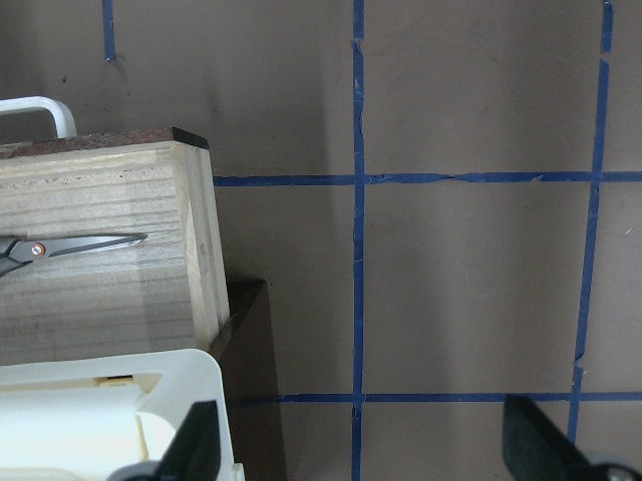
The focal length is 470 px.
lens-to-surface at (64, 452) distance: 22 cm
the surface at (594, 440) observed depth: 52 cm
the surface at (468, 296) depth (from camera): 49 cm
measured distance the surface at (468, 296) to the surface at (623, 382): 20 cm
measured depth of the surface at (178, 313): 37 cm
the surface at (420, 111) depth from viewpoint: 46 cm
